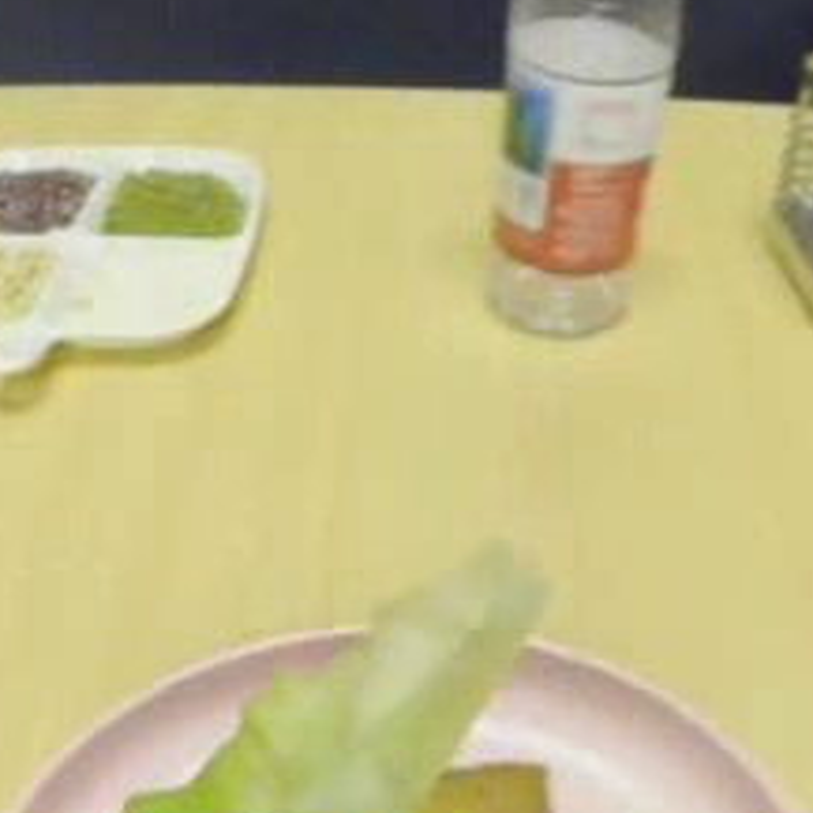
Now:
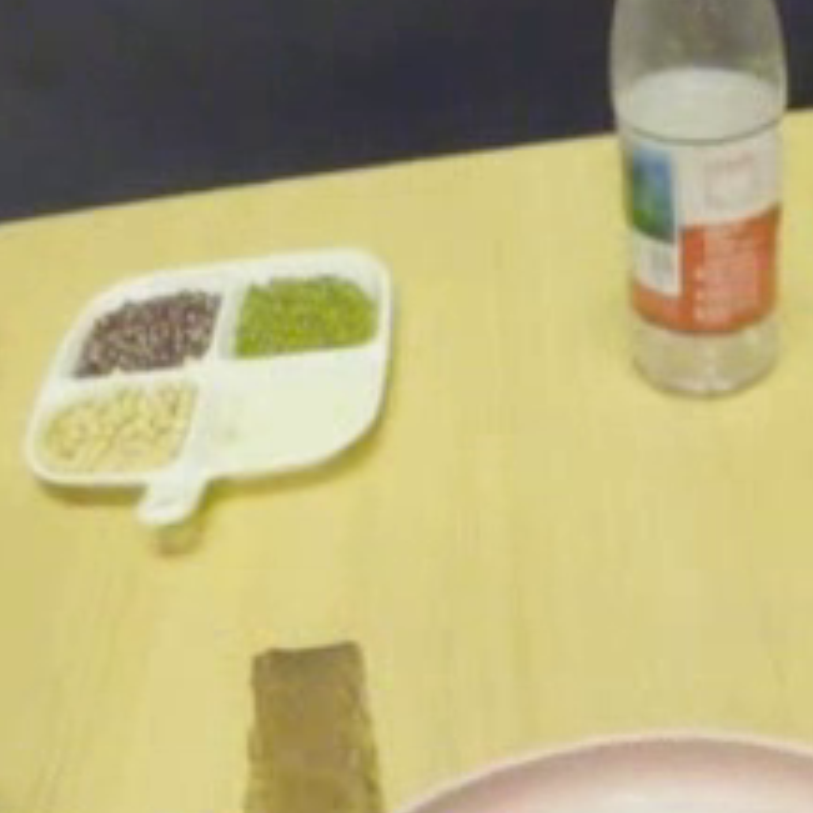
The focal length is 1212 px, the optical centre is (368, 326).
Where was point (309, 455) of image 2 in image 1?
[154, 332]
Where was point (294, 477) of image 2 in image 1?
[136, 351]
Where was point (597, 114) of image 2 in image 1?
[489, 64]
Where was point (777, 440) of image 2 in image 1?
[613, 384]
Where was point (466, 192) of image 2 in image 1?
[349, 121]
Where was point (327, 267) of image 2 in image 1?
[204, 165]
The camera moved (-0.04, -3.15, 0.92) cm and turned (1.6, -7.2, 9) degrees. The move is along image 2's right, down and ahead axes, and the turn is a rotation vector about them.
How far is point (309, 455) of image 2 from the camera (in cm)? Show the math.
Match in image 1: (154, 332)
Lens distortion: too large to triangulate
Estimated depth ≈ 47.7 cm
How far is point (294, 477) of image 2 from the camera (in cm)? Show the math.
Match in image 1: (136, 351)
Lens distortion: too large to triangulate
Estimated depth ≈ 48.4 cm
